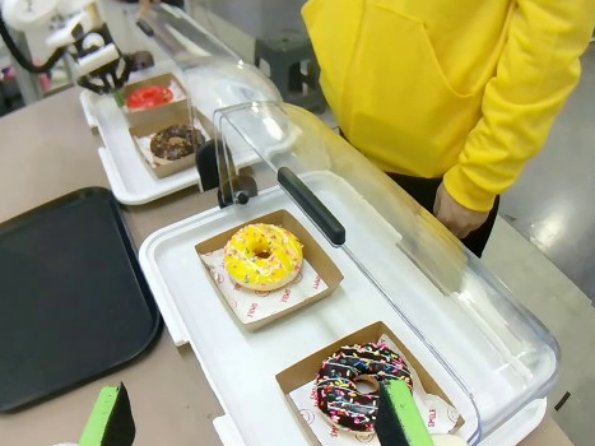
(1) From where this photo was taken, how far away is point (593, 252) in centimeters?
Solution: 161.4
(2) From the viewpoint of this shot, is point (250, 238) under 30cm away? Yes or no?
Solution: No
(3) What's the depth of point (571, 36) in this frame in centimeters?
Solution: 40.0
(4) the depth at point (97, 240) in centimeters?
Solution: 62.3
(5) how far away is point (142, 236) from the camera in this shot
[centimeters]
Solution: 62.5
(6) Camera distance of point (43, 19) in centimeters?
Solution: 67.0
